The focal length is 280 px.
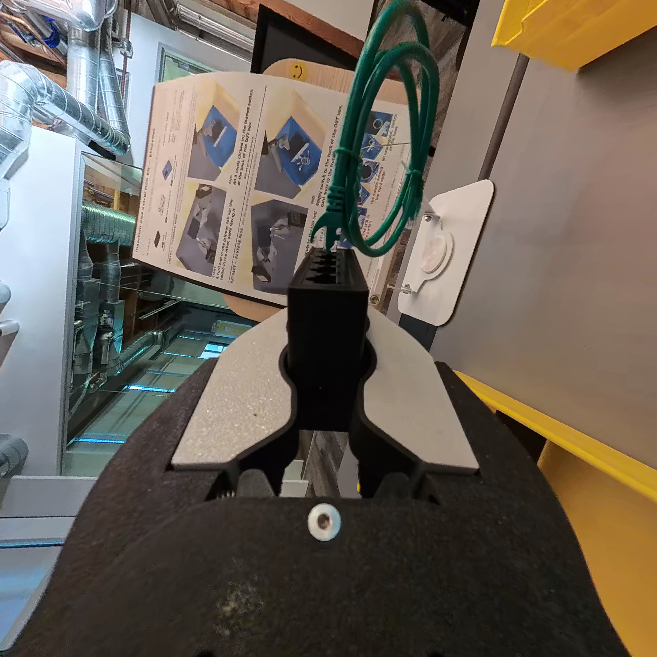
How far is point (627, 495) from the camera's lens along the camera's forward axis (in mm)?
212

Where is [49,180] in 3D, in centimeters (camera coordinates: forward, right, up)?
(205.8, -208.4, 110.8)

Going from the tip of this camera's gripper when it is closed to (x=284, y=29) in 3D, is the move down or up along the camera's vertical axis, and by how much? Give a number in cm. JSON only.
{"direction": "up", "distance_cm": 74.4}

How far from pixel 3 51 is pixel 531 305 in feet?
12.186

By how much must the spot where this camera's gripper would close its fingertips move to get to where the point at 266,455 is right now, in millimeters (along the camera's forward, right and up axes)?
(-76, -14, -40)

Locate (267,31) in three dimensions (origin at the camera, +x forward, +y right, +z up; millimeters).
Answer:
(691, -152, 744)

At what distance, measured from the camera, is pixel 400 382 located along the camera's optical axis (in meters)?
0.085

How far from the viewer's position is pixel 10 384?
2.308 m

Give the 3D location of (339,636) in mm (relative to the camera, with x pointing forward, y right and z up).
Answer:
(38, 2, -42)

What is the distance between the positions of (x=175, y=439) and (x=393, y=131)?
41.0 cm

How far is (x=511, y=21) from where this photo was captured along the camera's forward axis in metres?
0.287

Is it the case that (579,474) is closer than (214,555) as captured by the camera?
No

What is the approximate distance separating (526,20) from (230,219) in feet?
1.233

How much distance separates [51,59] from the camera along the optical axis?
101.48 inches

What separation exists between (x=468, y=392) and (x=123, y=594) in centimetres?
8.6

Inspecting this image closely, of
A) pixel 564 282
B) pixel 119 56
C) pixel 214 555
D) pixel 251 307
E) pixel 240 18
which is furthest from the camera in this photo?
pixel 119 56

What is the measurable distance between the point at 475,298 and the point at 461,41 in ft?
7.069

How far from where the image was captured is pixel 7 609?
6.414 feet

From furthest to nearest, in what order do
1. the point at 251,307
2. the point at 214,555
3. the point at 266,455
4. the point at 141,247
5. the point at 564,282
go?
the point at 141,247 > the point at 251,307 > the point at 564,282 > the point at 266,455 > the point at 214,555

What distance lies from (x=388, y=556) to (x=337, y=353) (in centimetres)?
5.1

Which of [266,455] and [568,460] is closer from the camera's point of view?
[266,455]

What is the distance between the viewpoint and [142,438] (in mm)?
67

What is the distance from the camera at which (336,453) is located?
100.30 inches

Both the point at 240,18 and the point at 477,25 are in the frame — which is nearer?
the point at 477,25

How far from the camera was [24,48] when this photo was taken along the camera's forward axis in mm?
2502

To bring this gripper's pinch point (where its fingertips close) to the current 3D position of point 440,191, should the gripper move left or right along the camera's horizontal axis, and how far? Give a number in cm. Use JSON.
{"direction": "right", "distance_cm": 21.1}

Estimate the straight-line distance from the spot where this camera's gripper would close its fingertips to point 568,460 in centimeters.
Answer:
27.6
